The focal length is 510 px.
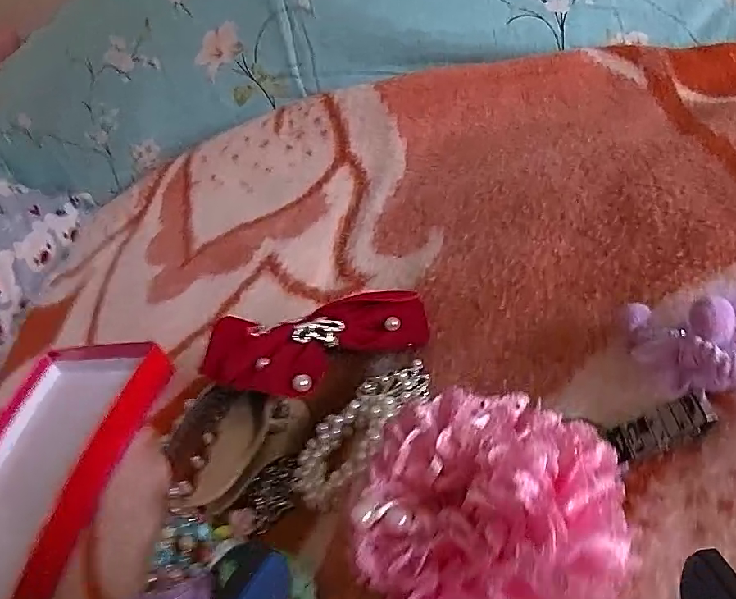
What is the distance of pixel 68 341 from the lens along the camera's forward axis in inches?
19.42

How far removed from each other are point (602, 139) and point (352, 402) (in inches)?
10.81

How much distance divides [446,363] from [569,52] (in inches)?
14.12

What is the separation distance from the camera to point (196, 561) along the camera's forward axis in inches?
8.72

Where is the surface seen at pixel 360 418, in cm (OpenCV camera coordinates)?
(-0.4, 5.8, 24.3)

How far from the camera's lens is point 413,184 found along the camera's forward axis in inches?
16.52

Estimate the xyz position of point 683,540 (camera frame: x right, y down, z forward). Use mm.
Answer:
(98, 74, 123)

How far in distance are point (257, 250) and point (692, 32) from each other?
48.7cm

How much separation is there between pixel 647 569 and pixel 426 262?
250mm

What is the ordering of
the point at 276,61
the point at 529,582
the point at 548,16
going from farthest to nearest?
the point at 276,61
the point at 548,16
the point at 529,582

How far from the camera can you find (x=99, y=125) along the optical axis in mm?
598

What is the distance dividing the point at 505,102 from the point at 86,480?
1.472 feet

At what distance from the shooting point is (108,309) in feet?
1.611

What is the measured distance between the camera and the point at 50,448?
35.3cm

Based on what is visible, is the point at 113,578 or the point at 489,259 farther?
the point at 489,259

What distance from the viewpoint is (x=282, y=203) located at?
47.5 cm

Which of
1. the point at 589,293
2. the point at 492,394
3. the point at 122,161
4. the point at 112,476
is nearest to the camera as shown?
the point at 492,394

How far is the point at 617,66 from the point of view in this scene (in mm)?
405

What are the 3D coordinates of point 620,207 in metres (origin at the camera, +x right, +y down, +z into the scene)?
(0.151, -0.063, 0.282)

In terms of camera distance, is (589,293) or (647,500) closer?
(647,500)

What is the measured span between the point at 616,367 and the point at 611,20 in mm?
422

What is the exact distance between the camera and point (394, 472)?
155mm

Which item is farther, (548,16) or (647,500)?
(548,16)
